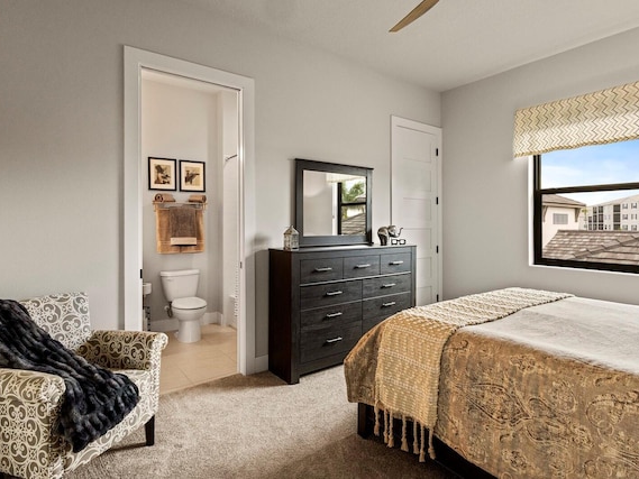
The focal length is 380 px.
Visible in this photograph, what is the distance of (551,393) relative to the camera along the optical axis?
1390 mm

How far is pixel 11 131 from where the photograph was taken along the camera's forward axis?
2.24 meters

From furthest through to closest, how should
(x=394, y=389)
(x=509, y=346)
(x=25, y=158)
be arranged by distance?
(x=25, y=158) → (x=394, y=389) → (x=509, y=346)

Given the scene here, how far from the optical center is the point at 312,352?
3072 millimetres

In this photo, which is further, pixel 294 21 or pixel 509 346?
pixel 294 21

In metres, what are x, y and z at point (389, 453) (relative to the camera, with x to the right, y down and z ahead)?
(0.38, 1.16, 2.02)

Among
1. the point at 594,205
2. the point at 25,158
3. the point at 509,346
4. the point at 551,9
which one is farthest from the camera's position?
the point at 594,205

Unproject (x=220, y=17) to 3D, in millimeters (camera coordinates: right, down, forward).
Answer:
(-773, -1746, 2978)

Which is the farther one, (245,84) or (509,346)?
(245,84)

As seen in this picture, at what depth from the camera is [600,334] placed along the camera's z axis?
179cm

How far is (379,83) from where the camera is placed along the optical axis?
13.3 feet

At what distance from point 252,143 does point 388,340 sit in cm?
199

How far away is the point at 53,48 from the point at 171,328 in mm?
3135

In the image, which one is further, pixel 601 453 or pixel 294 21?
pixel 294 21

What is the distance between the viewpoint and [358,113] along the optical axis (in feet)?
12.7

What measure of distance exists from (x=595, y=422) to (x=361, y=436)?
127 cm

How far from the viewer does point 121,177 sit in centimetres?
260

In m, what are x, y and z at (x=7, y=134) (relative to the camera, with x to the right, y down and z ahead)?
(-1.80, -0.61, 2.23)

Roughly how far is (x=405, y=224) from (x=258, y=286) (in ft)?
6.47

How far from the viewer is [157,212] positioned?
14.6ft

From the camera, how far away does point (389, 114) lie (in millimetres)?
4149

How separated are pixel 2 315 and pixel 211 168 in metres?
3.26

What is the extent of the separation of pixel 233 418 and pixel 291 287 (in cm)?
98
